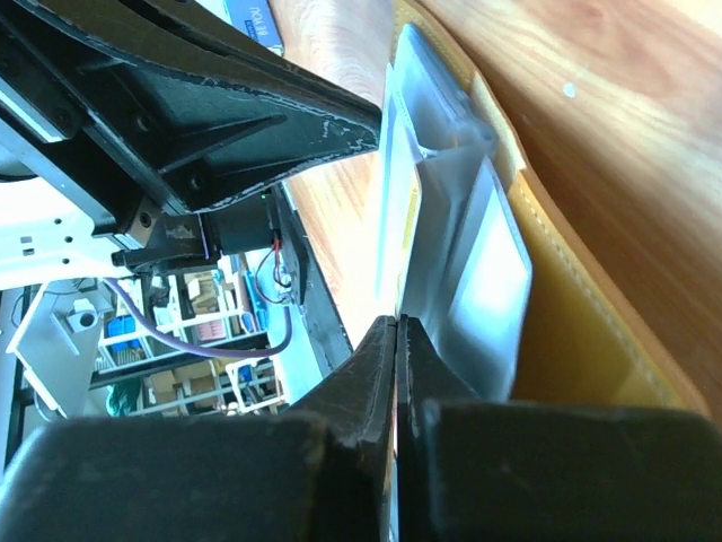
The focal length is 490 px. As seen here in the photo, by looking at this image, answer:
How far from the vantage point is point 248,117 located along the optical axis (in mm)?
170

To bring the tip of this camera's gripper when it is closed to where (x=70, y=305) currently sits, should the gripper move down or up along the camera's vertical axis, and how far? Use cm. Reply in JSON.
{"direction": "down", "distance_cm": 4.7}

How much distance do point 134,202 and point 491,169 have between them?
132 millimetres

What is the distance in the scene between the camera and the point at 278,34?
365 mm

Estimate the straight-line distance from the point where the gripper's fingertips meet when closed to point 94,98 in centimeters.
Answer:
11.0

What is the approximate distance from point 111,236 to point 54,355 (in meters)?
0.856

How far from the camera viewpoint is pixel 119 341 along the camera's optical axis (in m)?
3.541

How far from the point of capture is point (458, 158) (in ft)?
0.374

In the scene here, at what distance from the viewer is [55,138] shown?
15.1 cm

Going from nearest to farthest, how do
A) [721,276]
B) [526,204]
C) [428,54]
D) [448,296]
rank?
[721,276] < [526,204] < [448,296] < [428,54]

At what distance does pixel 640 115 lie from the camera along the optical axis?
0.087 metres

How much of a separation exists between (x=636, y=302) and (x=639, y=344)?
2.1 centimetres

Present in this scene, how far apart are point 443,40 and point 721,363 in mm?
112

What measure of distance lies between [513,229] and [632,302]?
30 millimetres

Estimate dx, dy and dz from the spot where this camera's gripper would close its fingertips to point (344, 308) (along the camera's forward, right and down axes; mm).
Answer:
(203, -16, 10)

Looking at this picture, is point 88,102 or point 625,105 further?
point 88,102

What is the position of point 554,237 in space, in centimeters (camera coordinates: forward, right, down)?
(9.5, 3.9, -0.7)

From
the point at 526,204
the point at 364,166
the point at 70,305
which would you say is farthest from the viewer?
the point at 70,305

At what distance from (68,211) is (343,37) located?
12.06 inches

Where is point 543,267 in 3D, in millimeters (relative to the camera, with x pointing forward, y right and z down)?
(99, 38, -1)

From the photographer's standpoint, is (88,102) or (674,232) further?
(88,102)

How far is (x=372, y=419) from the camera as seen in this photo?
0.072 m

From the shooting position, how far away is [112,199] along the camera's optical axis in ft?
0.572

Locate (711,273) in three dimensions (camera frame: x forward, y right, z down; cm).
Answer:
(8.0, 6.1, 0.1)

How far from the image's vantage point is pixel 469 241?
0.377 ft

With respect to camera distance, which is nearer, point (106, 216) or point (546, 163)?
point (546, 163)

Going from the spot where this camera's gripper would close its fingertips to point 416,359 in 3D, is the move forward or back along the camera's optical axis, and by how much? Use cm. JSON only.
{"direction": "back", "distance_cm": 4.7}
